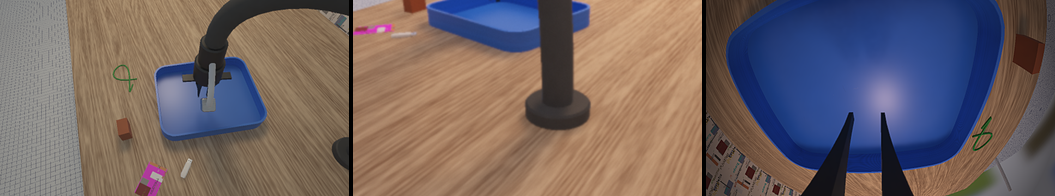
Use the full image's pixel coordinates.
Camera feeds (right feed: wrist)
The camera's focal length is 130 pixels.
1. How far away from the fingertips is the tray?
5.1 centimeters.
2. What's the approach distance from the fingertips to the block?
4.3 centimeters.
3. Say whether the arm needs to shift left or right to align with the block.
Right.
